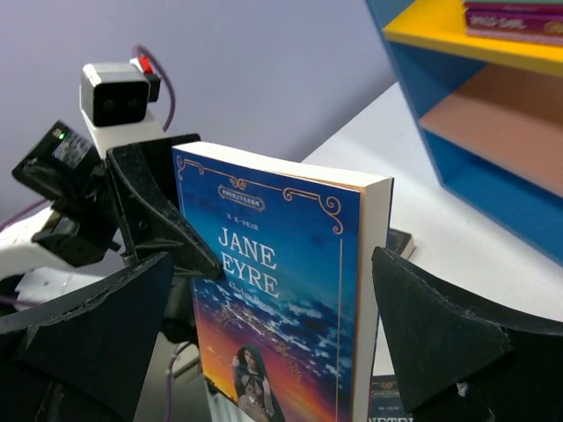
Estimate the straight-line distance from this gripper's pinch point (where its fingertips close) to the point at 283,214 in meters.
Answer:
0.035

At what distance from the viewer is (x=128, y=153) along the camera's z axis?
0.834ft

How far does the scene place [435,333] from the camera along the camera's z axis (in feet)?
0.287

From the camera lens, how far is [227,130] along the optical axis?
721mm

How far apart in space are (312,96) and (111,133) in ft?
1.825

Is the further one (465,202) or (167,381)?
(167,381)

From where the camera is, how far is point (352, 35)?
705 mm

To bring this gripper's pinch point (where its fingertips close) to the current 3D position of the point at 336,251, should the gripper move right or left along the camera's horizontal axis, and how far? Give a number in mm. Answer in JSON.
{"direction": "right", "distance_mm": 30}

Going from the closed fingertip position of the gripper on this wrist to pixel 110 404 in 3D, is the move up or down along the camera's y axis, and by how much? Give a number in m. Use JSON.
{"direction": "down", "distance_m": 0.034}

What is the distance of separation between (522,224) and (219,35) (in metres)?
0.566

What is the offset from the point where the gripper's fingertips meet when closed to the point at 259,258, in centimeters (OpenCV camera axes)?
(-0.9, 0.7, 5.3)

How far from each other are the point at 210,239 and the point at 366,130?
56.8 centimetres

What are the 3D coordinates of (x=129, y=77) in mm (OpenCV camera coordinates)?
(-112, -99, 252)

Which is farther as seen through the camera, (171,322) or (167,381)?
(167,381)

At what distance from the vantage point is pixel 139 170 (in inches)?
9.94

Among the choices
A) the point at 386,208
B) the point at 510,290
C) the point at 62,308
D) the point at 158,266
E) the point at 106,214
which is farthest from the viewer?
the point at 510,290

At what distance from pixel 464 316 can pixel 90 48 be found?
66.8 centimetres

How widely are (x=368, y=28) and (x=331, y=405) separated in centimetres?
72.3

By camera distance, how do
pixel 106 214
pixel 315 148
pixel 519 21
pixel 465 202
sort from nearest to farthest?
pixel 519 21 < pixel 106 214 < pixel 465 202 < pixel 315 148

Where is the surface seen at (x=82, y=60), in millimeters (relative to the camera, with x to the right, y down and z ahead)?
(-331, -253, 566)

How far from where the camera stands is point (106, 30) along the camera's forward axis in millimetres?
558

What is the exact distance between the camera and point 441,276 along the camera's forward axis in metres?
0.451

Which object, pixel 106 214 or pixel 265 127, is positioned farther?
pixel 265 127

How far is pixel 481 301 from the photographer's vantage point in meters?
0.088

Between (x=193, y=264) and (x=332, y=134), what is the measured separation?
0.637 m

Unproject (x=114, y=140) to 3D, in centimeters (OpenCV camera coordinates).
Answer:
(-12.7, -5.5, 26.0)

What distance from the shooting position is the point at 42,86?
1.858 ft
